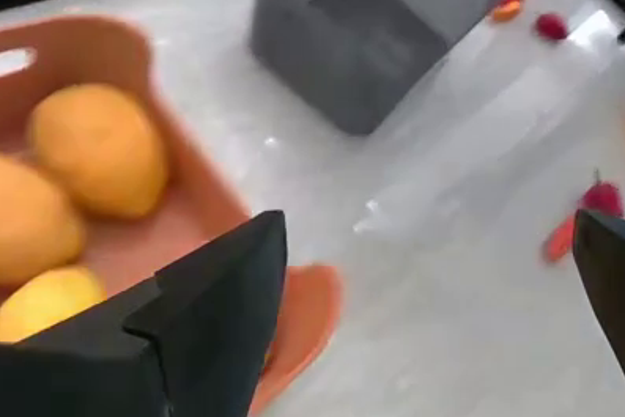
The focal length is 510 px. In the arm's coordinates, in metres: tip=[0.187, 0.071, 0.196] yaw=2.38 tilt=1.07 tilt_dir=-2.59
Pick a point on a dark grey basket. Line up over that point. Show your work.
Dark grey basket: at (364, 21)
Where the gripper would land: (271, 379)
Error right in the image ≈ 0.060 m
Error up in the image ≈ 0.330 m
Image right, in the arm's axes = (cos(yaw), sin(yaw)) = (cos(2.38), sin(2.38)) = (-0.724, 0.690)
Image up, in the arm's axes = (-sin(yaw), cos(yaw)) = (-0.690, -0.724)
Move = error right * image right + error up * image up = 0.060 * (-0.724, 0.690) + 0.330 * (-0.690, -0.724) = (-0.271, -0.198) m
Goal = tip + move = (0.187, 0.071) + (-0.271, -0.198) = (-0.084, -0.127) m
Distance to move = sqrt((-0.271)^2 + (-0.198)^2) = 0.336 m
Lined up to begin with (within 0.02 m)? 0.336 >= 0.02, so no
